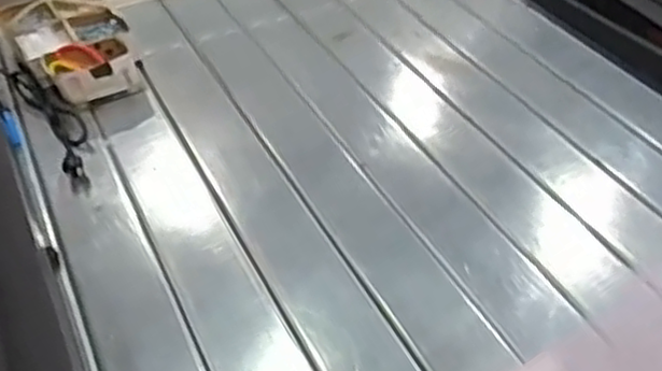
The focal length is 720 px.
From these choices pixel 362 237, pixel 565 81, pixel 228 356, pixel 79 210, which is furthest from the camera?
pixel 565 81

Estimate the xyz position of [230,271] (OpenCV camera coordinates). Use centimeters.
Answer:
(-12.3, 11.3, 97.7)

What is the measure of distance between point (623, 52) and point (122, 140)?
880 mm

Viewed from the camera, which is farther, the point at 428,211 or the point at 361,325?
the point at 428,211

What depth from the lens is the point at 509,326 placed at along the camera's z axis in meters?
0.827

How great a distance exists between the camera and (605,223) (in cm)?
96.0

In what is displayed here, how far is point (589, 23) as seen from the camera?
4.537 ft

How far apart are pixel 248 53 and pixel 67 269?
23.58 inches

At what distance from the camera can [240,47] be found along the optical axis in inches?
58.31

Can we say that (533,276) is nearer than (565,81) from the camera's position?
Yes

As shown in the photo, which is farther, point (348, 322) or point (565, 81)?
point (565, 81)

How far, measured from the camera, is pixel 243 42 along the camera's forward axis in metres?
1.496

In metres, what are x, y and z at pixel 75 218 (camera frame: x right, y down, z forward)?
(-0.342, 0.050, 1.104)

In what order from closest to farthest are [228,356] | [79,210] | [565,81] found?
[228,356] → [79,210] → [565,81]

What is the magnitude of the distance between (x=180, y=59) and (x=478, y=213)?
741mm

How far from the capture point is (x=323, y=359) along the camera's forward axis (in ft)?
2.737

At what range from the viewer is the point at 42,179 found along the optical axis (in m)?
1.203

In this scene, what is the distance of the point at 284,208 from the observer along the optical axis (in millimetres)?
1057

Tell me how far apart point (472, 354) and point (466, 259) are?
16.0 centimetres

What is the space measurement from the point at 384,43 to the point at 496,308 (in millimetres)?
737

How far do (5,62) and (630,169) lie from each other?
45.13 inches

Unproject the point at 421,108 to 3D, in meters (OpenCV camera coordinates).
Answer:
(0.161, -0.135, 1.266)

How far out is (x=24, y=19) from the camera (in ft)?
4.986
